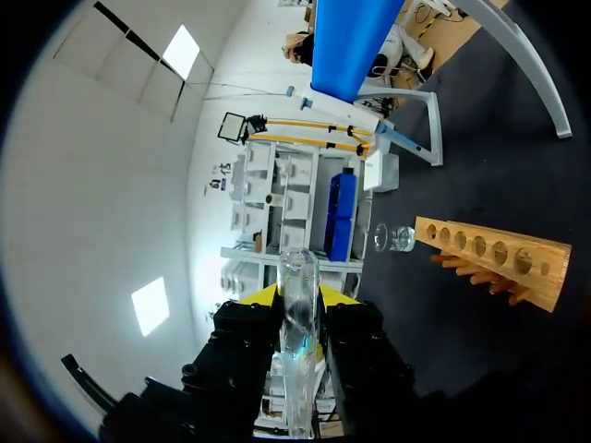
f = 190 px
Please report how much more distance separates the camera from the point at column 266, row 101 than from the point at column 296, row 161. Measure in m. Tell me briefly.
0.47 meters behind.
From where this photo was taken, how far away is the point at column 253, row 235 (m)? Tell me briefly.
Looks like 2.15 meters.
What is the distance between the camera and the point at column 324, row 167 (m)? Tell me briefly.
Roughly 2.33 meters.
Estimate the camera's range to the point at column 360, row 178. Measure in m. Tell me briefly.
Depth: 2.07 meters.
